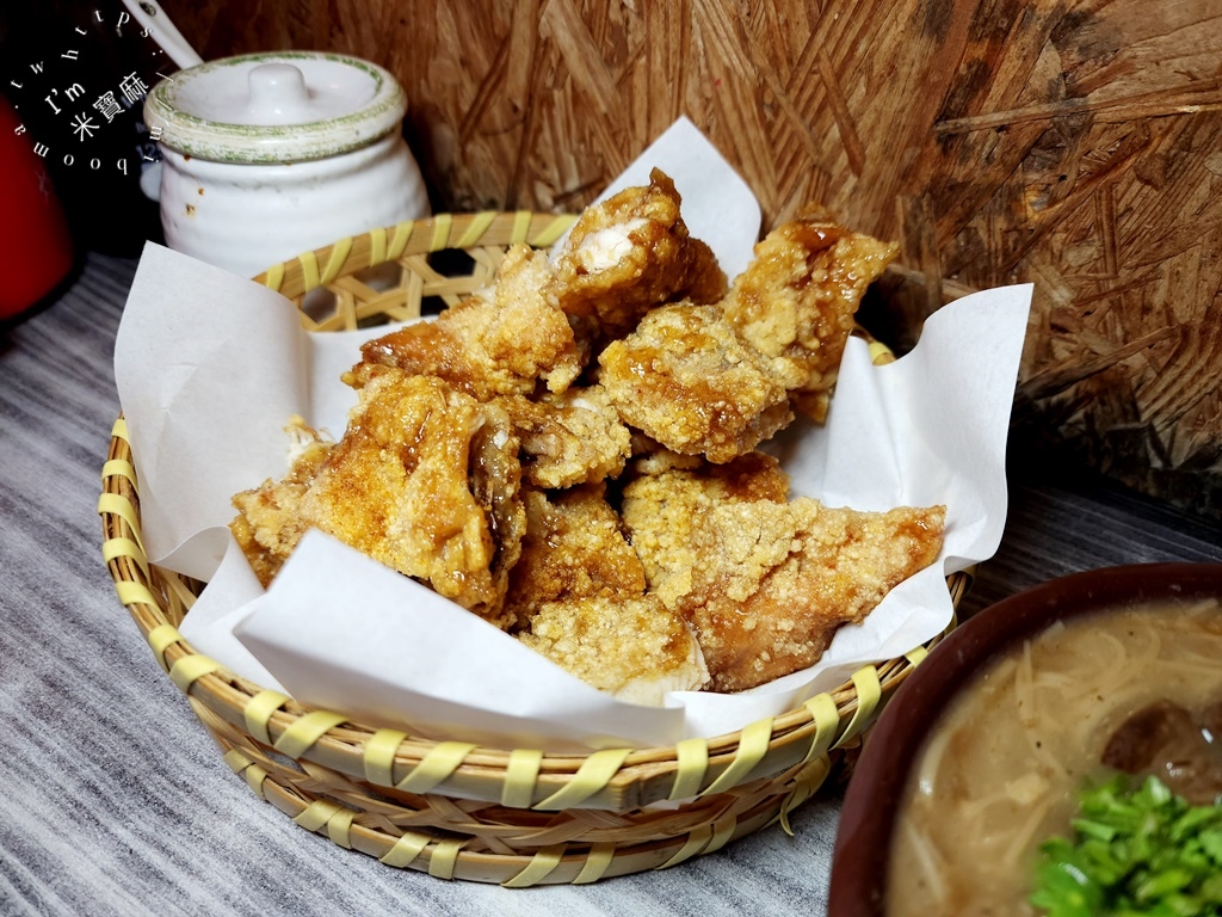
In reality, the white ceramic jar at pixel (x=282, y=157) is 74 mm wide.
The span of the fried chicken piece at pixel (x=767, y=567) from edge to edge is 45 mm.
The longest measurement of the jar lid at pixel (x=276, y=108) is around 79 mm.
